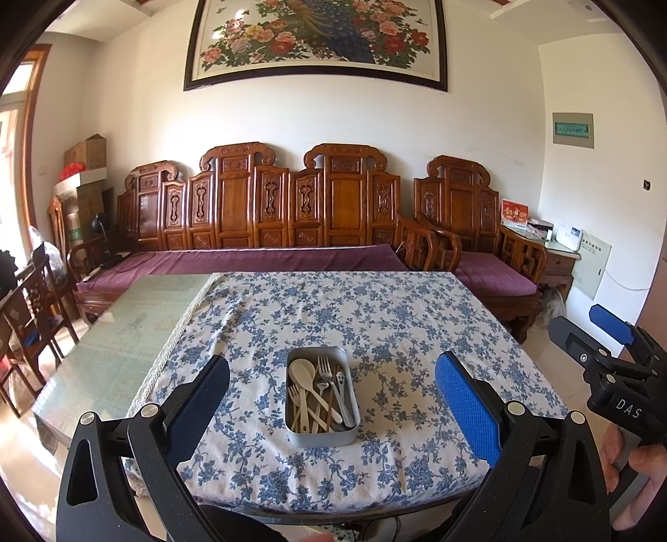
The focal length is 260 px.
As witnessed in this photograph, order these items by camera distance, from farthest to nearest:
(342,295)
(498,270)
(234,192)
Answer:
(234,192), (498,270), (342,295)

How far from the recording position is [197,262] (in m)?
1.339

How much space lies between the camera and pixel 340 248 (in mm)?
1551

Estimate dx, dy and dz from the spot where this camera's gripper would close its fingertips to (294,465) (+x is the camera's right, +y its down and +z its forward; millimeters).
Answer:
(-62, 260, 205)

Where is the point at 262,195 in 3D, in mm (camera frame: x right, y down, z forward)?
(-443, -555, 1505)

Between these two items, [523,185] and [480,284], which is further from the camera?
[523,185]

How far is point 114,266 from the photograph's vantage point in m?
1.255

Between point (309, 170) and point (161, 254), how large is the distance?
113.4cm

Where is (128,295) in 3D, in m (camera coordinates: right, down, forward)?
(-0.800, 0.046, 0.767)

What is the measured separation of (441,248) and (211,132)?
160.8cm

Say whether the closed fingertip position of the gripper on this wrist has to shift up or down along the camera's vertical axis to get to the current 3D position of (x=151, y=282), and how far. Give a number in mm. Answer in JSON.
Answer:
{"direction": "up", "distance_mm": 40}

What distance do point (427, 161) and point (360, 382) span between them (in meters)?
1.559

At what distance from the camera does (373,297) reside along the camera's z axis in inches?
32.77

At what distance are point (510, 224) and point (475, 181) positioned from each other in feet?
1.484

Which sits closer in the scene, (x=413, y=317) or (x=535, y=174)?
(x=413, y=317)

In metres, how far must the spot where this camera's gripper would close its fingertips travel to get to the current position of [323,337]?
0.527

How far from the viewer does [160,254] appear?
4.781 ft

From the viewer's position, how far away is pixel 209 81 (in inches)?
46.11

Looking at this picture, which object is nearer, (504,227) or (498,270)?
(498,270)

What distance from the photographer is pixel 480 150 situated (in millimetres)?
1471

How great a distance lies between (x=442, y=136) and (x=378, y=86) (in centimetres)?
55.5

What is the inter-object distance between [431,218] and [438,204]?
11.4cm

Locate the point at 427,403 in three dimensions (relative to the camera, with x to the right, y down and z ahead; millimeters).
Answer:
(190, 243, 456)

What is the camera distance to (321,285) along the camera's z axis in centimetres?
89.4

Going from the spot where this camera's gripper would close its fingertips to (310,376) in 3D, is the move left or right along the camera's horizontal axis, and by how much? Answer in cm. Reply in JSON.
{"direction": "left", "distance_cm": 4.6}

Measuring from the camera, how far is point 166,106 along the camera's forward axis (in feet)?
3.966

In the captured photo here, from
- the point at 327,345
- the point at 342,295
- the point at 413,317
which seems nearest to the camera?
the point at 327,345
